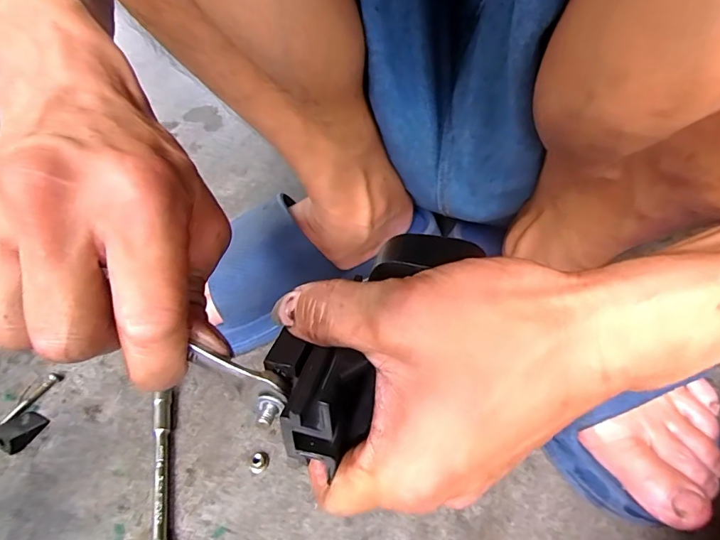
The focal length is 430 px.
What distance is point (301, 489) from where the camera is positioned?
0.293 metres

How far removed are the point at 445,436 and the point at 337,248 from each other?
24.9 centimetres

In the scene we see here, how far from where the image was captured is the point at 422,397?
0.138m

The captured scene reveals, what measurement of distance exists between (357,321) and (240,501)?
8.63 inches

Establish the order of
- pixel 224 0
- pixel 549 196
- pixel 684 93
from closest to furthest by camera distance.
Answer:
pixel 684 93, pixel 224 0, pixel 549 196

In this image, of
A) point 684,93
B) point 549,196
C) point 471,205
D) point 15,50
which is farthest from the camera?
point 471,205

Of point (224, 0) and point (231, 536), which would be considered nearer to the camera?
point (224, 0)

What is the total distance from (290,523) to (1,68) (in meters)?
0.291

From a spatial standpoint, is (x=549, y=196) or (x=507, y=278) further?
(x=549, y=196)

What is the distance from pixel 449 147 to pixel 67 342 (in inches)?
9.89

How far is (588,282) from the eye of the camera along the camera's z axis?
0.136 meters

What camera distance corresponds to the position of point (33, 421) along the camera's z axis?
1.086 ft

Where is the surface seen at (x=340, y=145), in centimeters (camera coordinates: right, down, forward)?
(-1.3, -8.5, 29.8)

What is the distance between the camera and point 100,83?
182mm

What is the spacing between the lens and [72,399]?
0.348 metres

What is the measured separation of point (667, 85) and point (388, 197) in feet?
0.864

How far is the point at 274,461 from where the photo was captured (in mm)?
309

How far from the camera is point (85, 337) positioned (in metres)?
0.140

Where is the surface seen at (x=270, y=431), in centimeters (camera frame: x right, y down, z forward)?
(-6.7, 12.1, 32.3)

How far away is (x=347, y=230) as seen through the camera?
358 millimetres

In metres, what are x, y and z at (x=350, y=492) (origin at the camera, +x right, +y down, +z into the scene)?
(-0.003, 0.077, 0.149)

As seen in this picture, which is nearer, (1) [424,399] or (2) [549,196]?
(1) [424,399]
